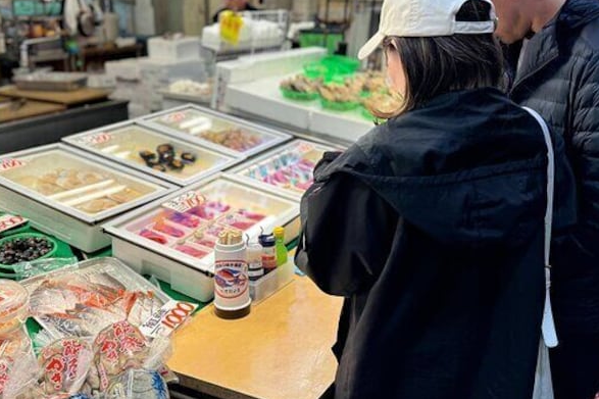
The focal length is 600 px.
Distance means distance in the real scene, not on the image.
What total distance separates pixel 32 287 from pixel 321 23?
4.42 meters

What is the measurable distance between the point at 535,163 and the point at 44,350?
1.29m

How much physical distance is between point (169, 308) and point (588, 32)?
5.29ft

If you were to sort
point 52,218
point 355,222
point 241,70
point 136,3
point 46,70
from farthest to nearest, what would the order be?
point 136,3
point 46,70
point 241,70
point 52,218
point 355,222

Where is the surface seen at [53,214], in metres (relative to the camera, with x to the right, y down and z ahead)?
(-1.02, 0.06, 2.45)

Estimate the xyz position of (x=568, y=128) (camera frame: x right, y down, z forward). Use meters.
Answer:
(0.83, -0.22, 1.88)

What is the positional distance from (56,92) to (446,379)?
3.68 meters

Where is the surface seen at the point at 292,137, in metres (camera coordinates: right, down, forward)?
(-0.05, -0.39, 3.74)

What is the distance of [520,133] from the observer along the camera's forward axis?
1.37 metres

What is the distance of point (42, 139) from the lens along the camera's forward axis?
368cm

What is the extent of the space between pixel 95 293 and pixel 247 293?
0.54m

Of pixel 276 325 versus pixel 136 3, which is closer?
pixel 276 325

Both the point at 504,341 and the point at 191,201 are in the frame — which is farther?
the point at 191,201

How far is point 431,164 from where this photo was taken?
4.29 ft

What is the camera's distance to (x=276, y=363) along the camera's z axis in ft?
6.04

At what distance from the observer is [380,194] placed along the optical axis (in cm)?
133

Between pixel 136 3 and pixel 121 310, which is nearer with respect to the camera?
pixel 121 310

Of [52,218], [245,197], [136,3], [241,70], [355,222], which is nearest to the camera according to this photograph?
[355,222]

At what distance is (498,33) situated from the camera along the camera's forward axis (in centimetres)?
201

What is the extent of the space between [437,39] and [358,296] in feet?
2.18

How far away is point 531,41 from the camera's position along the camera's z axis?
1964mm

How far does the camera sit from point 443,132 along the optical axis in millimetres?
1312

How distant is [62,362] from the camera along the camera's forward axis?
1478mm
